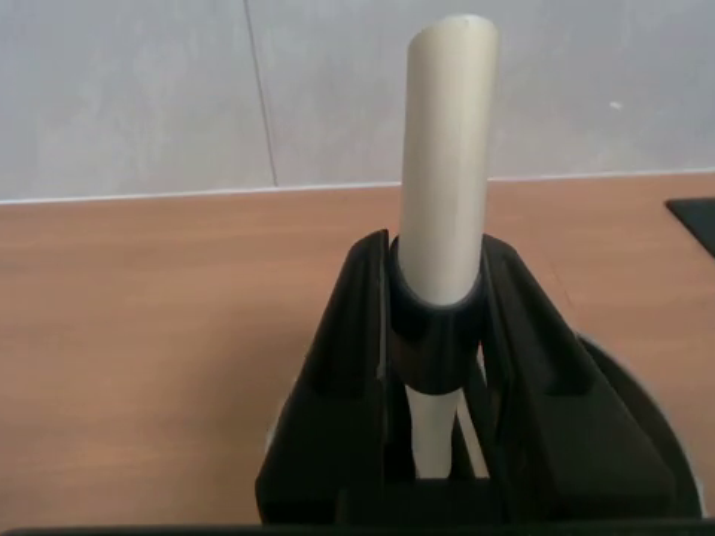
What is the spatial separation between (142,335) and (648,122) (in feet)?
2.218

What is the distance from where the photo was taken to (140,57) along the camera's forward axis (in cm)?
55.2

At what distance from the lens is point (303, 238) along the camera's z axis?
1.837ft

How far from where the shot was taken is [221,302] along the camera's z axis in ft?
1.575

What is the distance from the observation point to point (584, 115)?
2.060 feet

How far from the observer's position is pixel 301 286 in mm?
499

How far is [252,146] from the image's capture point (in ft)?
2.055

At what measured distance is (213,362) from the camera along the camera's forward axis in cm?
42.6

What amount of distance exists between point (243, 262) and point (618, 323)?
1.277 feet

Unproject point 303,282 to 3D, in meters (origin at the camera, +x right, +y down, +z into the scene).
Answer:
(-0.054, 0.014, 0.503)

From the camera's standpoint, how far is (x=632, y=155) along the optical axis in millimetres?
677

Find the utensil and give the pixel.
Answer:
(446, 142)

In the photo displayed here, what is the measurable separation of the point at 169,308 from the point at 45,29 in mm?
325

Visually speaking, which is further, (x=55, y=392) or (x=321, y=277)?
(x=321, y=277)

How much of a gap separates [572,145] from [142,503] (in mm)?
642

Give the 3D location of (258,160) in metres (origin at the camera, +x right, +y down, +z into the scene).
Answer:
(-0.126, -0.139, 0.638)

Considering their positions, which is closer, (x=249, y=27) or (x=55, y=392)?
(x=55, y=392)
